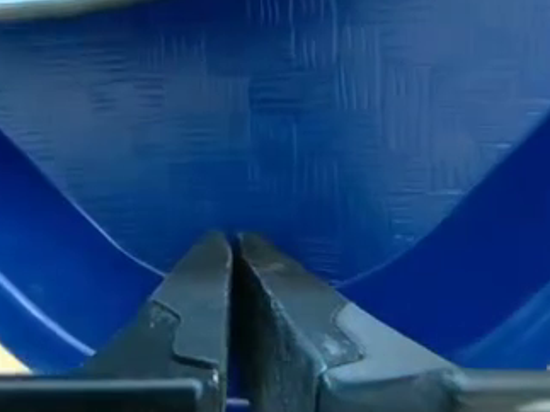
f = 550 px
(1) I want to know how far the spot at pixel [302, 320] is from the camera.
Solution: 7.3 cm
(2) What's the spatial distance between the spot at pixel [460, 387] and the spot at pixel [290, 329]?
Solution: 3.4 cm
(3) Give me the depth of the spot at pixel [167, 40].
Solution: 11.0 cm
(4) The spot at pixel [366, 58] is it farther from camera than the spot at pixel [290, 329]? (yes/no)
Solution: yes
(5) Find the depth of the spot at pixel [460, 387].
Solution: 3.9 cm
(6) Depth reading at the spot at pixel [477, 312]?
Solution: 10.3 cm
